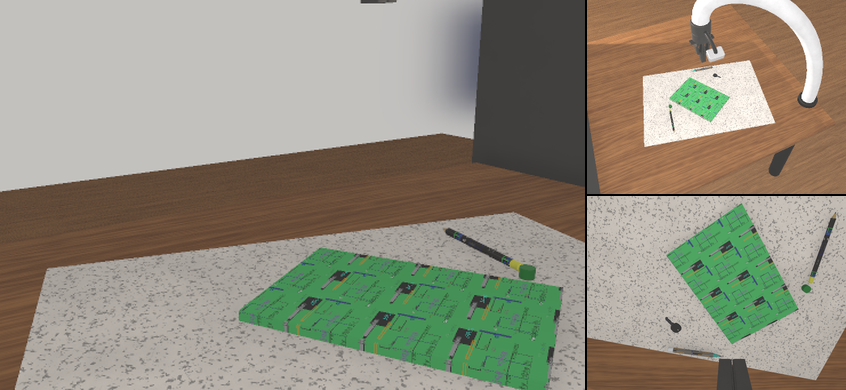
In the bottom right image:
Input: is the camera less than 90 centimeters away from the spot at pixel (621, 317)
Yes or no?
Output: Yes
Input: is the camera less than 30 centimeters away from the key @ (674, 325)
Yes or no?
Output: No
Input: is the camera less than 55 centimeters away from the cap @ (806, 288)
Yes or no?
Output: Yes
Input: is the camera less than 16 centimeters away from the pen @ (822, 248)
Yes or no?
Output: No
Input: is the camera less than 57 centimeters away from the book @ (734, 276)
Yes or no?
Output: Yes
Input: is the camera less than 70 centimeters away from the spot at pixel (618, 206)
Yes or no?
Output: Yes
